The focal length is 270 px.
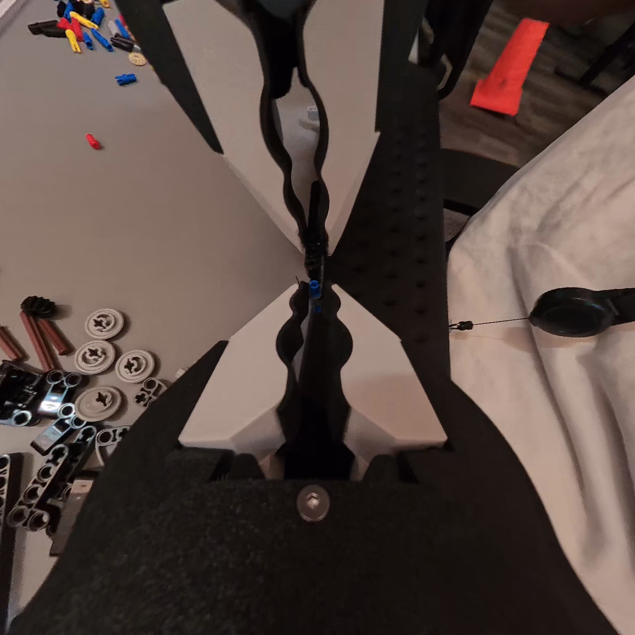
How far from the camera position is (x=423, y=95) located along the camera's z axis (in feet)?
0.953

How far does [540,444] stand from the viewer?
0.177 metres

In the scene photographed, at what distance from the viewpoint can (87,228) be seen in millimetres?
174

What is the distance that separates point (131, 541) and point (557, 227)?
0.268 m

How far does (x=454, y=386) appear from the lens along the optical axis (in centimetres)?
7.9

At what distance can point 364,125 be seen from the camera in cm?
9.9

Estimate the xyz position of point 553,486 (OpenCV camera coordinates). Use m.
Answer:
(0.150, 0.107, 0.169)

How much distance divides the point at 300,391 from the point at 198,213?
0.149 metres

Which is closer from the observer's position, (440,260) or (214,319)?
(214,319)

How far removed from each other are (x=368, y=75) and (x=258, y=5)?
1.93 inches

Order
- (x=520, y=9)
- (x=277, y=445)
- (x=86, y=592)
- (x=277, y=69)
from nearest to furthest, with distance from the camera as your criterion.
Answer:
(x=86, y=592) < (x=277, y=445) < (x=277, y=69) < (x=520, y=9)

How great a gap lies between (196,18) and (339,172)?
0.062m

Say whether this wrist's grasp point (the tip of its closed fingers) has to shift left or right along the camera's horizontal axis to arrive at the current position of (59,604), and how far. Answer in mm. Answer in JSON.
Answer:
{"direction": "left", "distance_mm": 40}

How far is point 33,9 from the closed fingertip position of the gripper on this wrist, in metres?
0.355

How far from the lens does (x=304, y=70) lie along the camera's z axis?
0.285ft

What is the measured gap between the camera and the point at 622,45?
205.6 centimetres

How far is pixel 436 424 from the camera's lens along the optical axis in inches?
2.68

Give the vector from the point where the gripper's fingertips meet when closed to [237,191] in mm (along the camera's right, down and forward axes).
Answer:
(-64, -86, 60)

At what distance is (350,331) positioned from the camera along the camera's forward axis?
100 mm

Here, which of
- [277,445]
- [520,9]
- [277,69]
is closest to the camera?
[277,445]

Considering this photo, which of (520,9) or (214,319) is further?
(520,9)

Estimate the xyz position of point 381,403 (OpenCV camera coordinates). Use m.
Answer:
(0.018, 0.024, 0.074)

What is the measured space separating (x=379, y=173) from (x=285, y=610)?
10.22 inches

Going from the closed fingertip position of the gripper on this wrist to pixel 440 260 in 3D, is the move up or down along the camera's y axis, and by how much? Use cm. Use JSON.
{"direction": "up", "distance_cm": 3.0}

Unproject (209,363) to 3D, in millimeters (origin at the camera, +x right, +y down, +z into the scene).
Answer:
(-35, 15, 86)

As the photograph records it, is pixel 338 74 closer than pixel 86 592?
No

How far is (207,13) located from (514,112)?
2.467 meters
